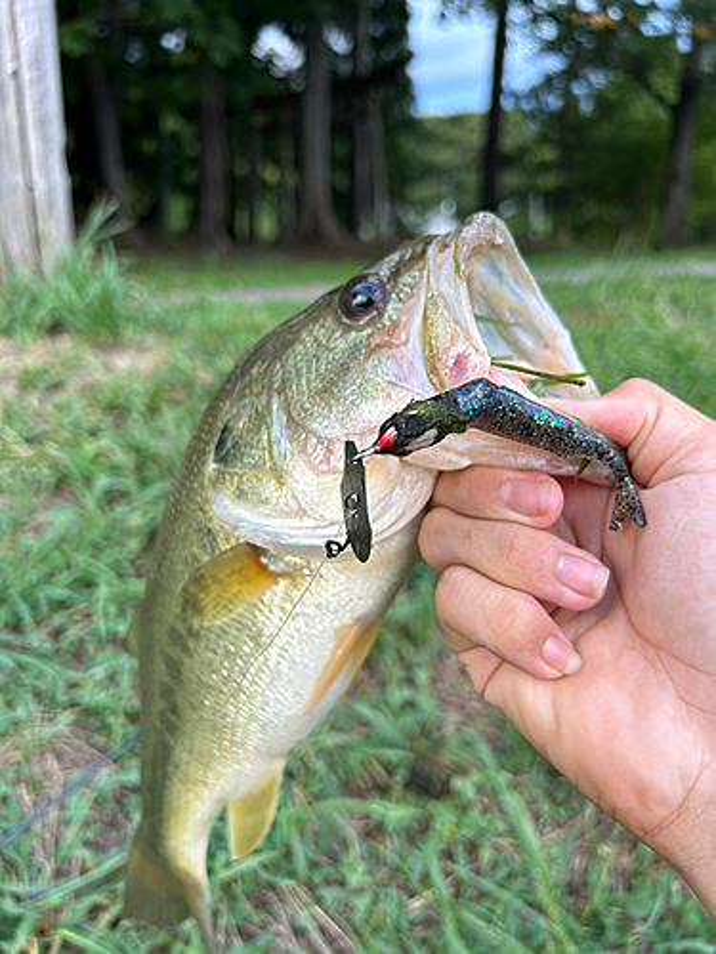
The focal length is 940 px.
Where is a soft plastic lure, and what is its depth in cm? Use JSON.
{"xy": [514, 428], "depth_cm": 29.6}
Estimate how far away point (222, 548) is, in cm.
37.2
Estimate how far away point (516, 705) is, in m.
0.406
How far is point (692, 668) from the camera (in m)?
0.365
